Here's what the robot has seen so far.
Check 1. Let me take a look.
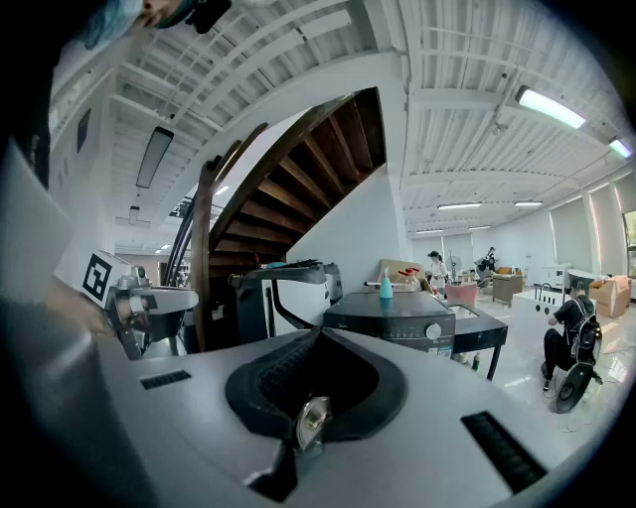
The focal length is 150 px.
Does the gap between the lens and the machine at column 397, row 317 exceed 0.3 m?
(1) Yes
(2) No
(1)

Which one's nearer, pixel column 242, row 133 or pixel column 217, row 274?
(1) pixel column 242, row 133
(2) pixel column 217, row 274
(1)

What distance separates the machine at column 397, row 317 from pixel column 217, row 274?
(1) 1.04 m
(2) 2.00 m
(2)

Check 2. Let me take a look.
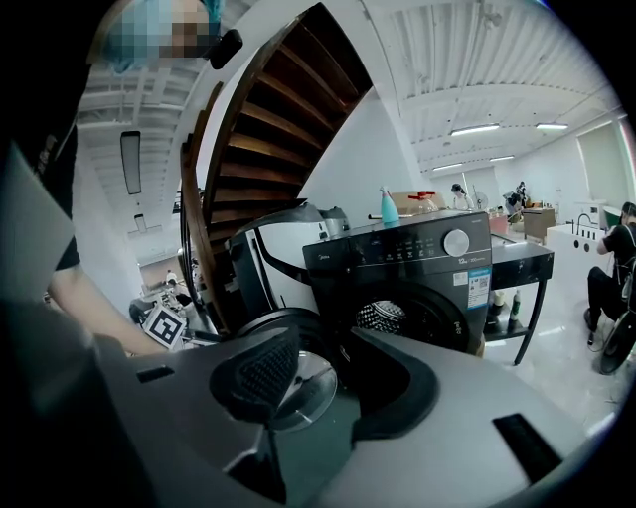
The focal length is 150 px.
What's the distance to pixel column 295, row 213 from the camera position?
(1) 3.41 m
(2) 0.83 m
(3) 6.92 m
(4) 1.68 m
(2)

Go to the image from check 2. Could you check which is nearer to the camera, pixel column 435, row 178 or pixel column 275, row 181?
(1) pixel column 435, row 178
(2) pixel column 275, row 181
(2)

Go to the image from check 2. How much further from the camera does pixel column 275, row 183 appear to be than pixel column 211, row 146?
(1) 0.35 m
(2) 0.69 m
(2)

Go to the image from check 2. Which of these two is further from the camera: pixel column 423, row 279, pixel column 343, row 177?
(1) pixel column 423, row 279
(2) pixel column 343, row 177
(2)

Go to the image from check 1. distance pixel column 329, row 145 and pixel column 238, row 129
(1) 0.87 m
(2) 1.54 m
(1)

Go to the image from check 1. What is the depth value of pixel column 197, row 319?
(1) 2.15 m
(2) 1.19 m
(2)

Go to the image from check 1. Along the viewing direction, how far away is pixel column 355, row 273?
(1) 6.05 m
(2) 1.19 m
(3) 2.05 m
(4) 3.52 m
(3)

